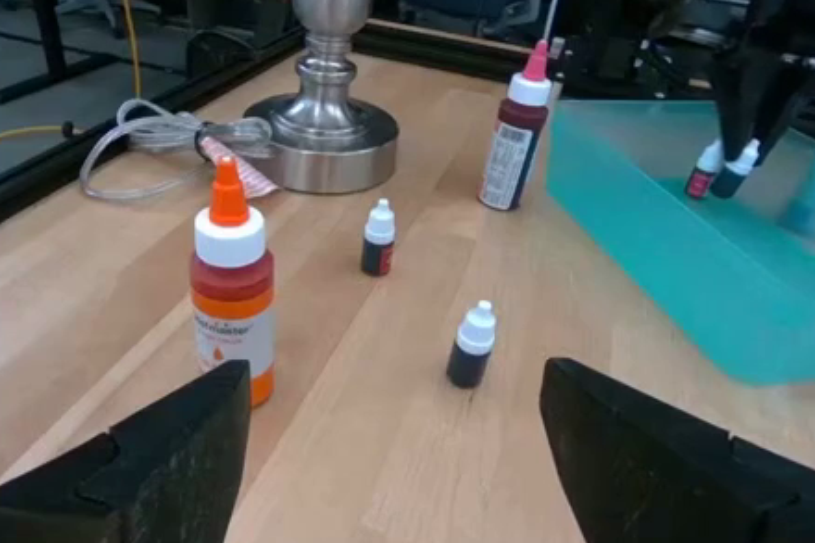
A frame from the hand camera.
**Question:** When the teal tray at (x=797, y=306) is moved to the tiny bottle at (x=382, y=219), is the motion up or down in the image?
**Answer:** Up

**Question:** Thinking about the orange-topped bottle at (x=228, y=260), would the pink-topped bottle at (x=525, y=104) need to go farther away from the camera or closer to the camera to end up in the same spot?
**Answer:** Closer

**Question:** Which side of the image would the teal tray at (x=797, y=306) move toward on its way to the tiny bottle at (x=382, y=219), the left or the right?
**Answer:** Left

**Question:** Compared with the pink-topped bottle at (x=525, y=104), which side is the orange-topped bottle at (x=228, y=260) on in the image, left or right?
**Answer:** Left

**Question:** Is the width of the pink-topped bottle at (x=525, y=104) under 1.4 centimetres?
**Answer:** No

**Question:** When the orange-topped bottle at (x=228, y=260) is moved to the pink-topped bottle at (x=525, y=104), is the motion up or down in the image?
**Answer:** Up

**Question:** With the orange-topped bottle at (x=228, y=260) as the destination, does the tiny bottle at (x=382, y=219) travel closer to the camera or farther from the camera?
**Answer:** Closer

